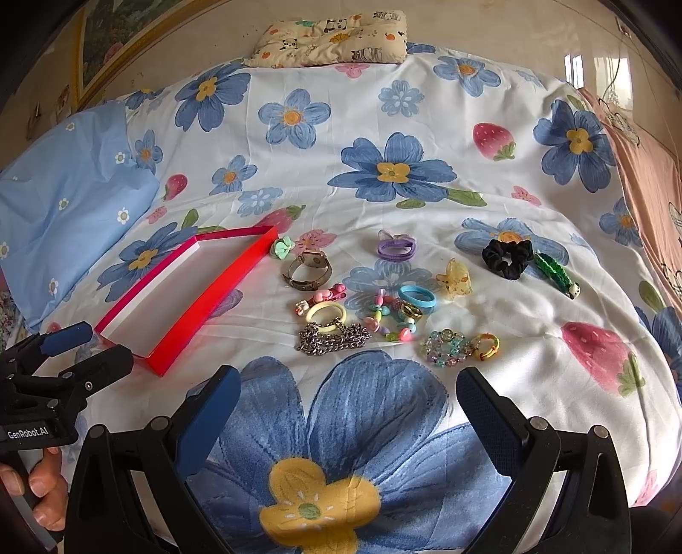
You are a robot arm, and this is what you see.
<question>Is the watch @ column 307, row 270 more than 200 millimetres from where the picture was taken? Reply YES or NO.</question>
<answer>YES</answer>
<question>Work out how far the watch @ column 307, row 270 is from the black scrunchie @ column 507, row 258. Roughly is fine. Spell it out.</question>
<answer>Two hundred fifty-seven millimetres</answer>
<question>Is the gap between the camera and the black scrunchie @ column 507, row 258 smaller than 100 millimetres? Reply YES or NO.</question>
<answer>NO</answer>
